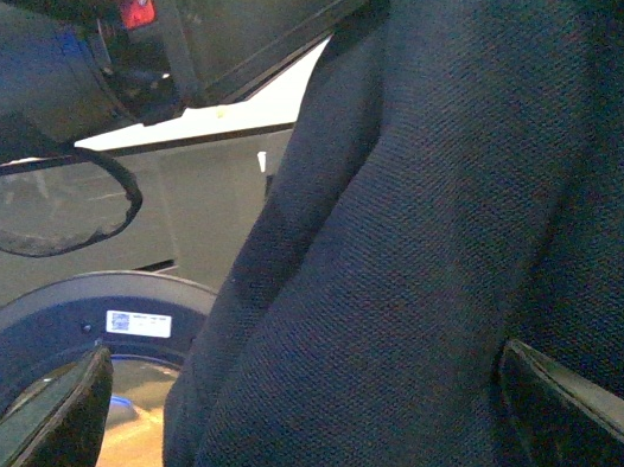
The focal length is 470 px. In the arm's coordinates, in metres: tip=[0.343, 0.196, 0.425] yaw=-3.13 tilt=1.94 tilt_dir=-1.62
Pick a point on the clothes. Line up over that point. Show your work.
Clothes: pixel (396, 314)
Going straight down, the gripper lands at: (291, 353)
Gap right in the picture ≈ 0.019 m
Gap up in the picture ≈ -0.017 m, after correcting for the viewing angle (in raw pixels, the point is above the landing spot)
Picture right, in the arm's axes = (cos(yaw), sin(yaw)) = (cos(-3.13), sin(-3.13)) = (-1.000, -0.012)
Picture up, in the arm's axes = (-sin(yaw), cos(yaw)) = (0.012, -1.000)
Move = gap right × picture right + gap up × picture up = 0.019 × (-1.000, -0.012) + (-0.017) × (0.012, -1.000) = (-0.019, 0.017) m
New position = tip + move = (0.343, 0.196) + (-0.019, 0.017) = (0.324, 0.213) m
Distance to move = √((-0.019)² + 0.017²) = 0.025 m
Already lined up (within 0.02 m)? 0.025 ≥ 0.02, so no
